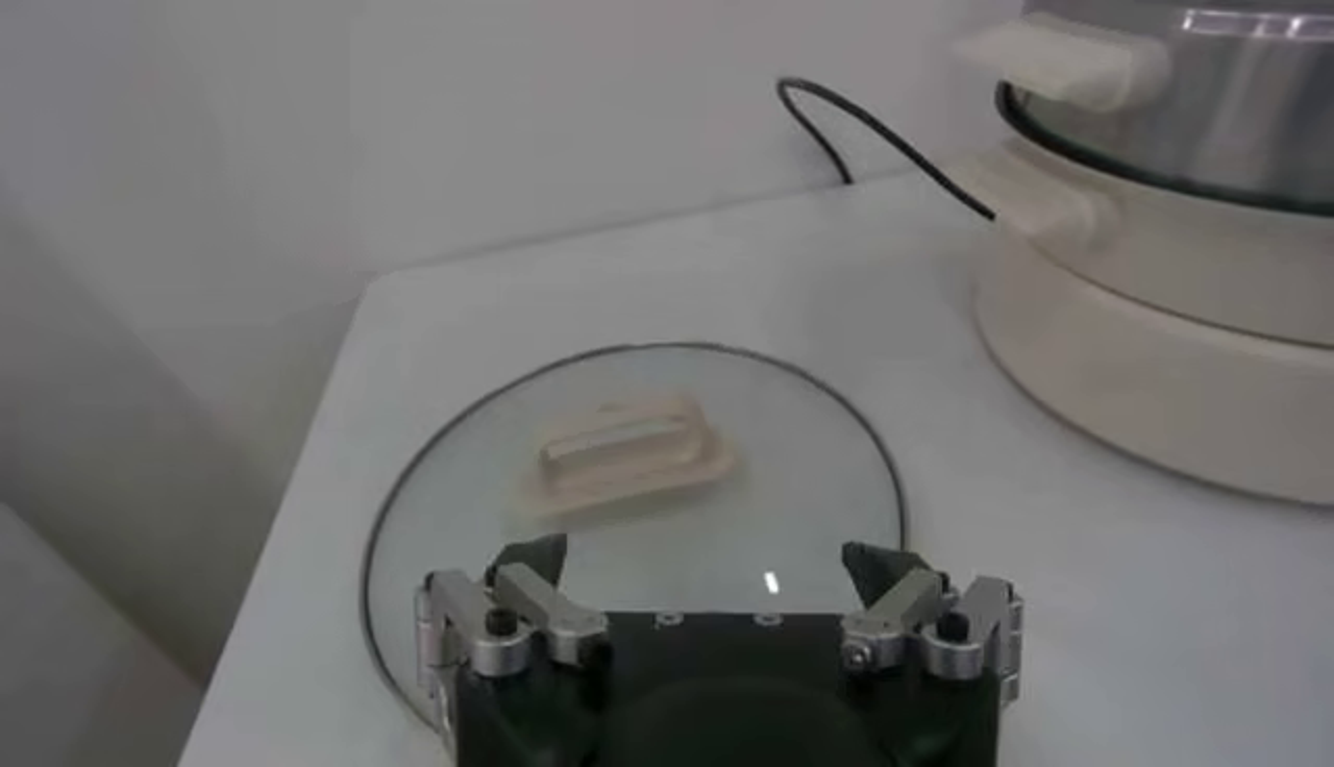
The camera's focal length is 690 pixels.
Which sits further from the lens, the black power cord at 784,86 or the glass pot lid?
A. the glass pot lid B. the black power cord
B
